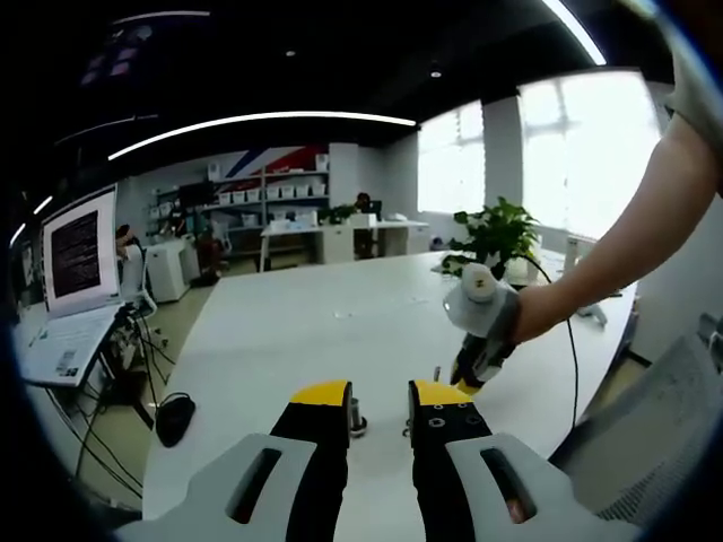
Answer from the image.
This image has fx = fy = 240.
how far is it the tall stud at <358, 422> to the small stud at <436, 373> 14.9 cm
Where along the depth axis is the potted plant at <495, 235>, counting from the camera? 91.3 cm
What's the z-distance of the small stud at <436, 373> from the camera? 36.0 cm
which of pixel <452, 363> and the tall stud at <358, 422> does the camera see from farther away pixel <452, 363>
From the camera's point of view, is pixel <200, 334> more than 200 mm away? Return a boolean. true
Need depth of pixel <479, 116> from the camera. 256.1 cm
